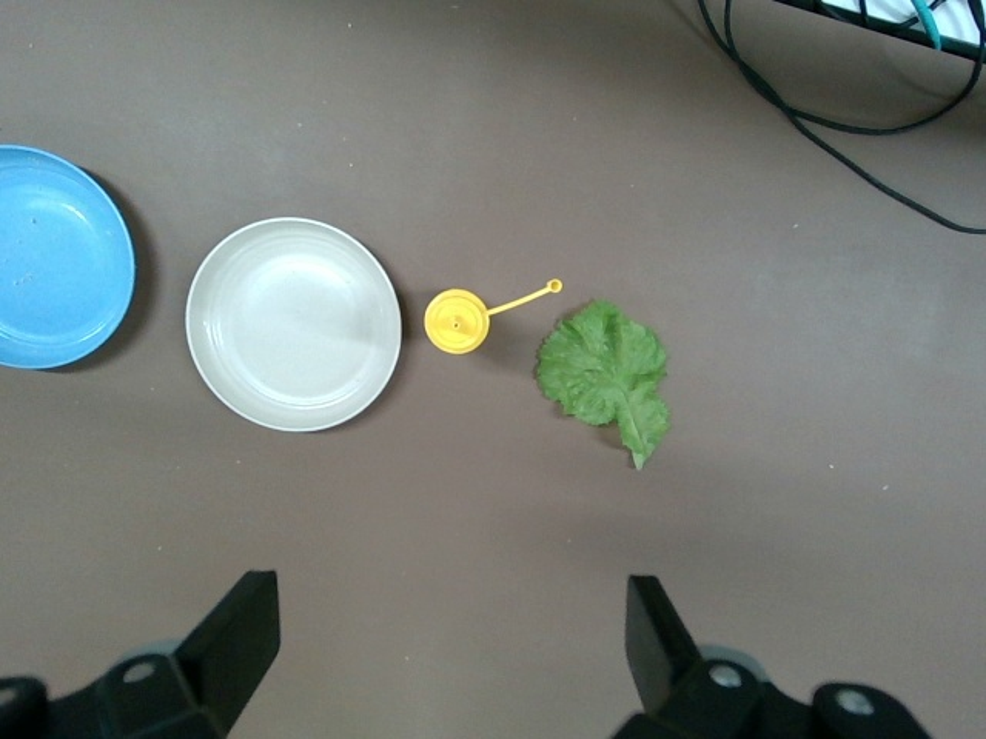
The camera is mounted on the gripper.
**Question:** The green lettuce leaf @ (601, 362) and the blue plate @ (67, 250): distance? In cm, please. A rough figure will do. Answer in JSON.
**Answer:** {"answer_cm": 51}

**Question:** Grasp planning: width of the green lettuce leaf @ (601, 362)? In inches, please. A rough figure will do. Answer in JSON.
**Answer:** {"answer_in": 6}

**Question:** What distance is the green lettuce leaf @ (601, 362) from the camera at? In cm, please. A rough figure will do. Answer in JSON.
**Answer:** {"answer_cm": 58}

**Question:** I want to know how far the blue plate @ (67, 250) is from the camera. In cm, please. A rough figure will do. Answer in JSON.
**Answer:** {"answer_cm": 55}

